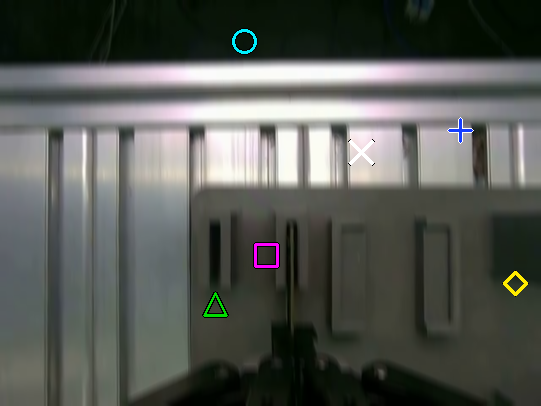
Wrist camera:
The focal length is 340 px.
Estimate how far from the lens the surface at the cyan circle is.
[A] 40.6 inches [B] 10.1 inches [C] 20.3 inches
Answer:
[A] 40.6 inches
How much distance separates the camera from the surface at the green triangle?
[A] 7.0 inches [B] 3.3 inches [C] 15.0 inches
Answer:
[A] 7.0 inches
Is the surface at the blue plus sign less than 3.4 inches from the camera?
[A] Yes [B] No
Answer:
[B] No
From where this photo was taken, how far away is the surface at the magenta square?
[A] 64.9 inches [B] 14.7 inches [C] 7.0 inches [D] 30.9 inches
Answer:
[C] 7.0 inches
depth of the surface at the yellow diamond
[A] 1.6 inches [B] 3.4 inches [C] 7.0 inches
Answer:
[C] 7.0 inches
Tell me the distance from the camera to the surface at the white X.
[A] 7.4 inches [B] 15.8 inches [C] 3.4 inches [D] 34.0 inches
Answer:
[A] 7.4 inches
